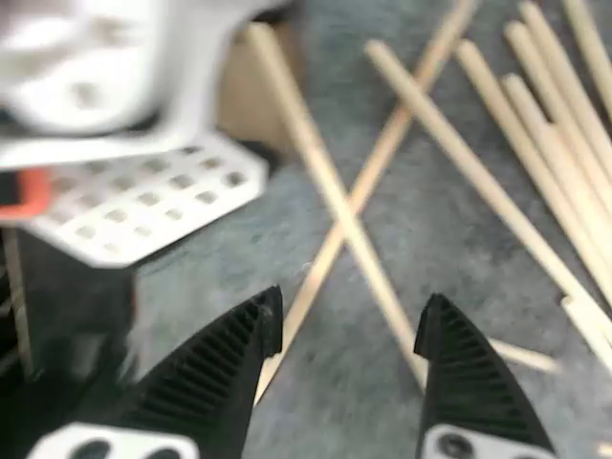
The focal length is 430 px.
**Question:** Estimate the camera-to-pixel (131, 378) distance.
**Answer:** 16.8 cm

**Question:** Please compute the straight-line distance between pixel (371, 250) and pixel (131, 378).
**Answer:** 10.4 cm

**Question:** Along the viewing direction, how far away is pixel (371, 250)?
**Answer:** 15.9 cm

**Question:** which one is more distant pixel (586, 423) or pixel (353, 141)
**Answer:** Pixel (586, 423)

